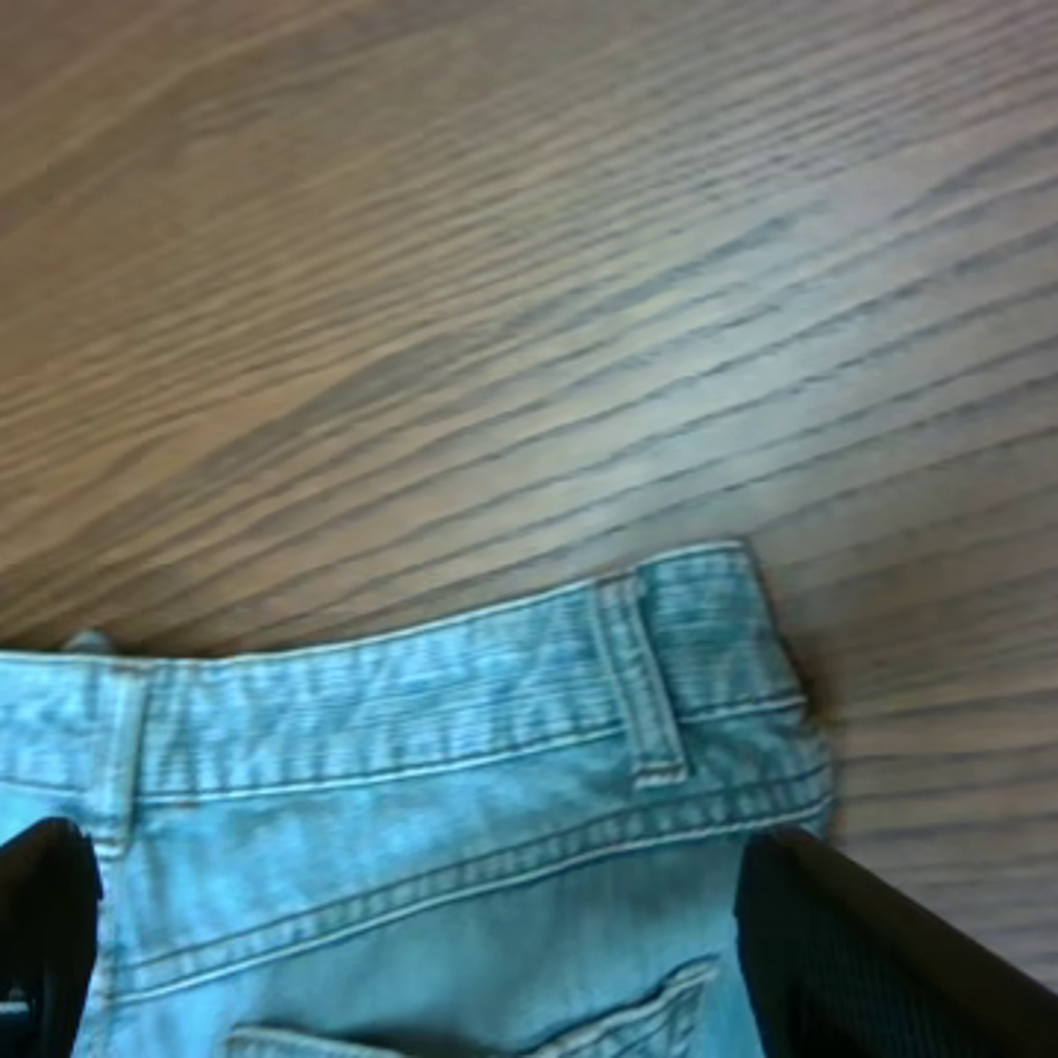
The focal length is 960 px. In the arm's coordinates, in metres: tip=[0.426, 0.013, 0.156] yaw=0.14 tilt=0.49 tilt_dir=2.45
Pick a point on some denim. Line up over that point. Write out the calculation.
Denim: pixel (418, 821)
Where the gripper would land: (626, 625)
Error right in the picture ≈ -0.053 m
Error up in the picture ≈ -0.056 m
Picture right, in the arm's axes = (cos(yaw), sin(yaw)) = (cos(0.14), sin(0.14)) = (0.990, 0.140)
Picture up, in the arm's axes = (-sin(yaw), cos(yaw)) = (-0.140, 0.990)
Move = error right * picture right + error up * picture up = -0.053 * (0.990, 0.140) + (-0.056) * (-0.140, 0.990) = (-0.045, -0.063) m
Target = tip + move = (0.426, 0.013) + (-0.045, -0.063) = (0.381, -0.050) m
Distance to move = sqrt((-0.045)^2 + (-0.063)^2) = 0.077 m
Already lined up (within 0.02 m)? 0.077 >= 0.02, so no
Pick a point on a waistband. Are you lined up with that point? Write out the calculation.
Waistband: pixel (636, 650)
Where the gripper would land: (626, 625)
Error right in the picture ≈ 0.002 m
Error up in the picture ≈ -0.006 m
Picture right, in the arm's axes = (cos(yaw), sin(yaw)) = (cos(0.14), sin(0.14)) = (0.990, 0.140)
Picture up, in the arm's axes = (-sin(yaw), cos(yaw)) = (-0.140, 0.990)
Move = error right * picture right + error up * picture up = 0.002 * (0.990, 0.140) + (-0.006) * (-0.140, 0.990) = (0.003, -0.006) m
Target = tip + move = (0.426, 0.013) + (0.003, -0.006) = (0.429, 0.007) m
Distance to move = sqrt(0.003^2 + (-0.006)^2) = 0.007 m
Lined up (within 0.02 m)? 0.007 < 0.02, so yes
